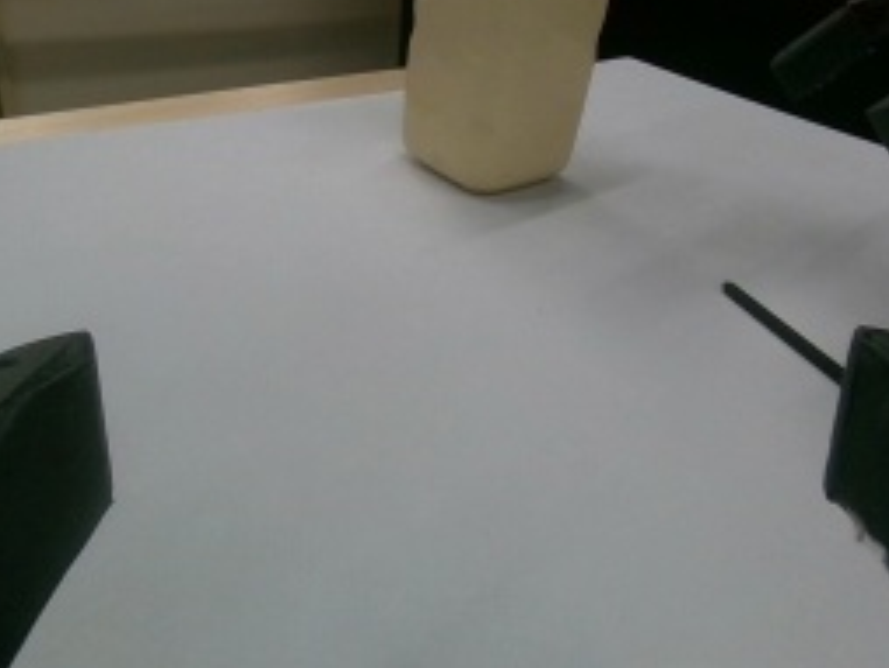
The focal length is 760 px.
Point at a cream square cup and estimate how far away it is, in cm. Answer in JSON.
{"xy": [502, 54], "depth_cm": 37.5}
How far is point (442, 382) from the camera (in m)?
0.28
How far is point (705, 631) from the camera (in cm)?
20.1
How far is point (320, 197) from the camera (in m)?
0.40
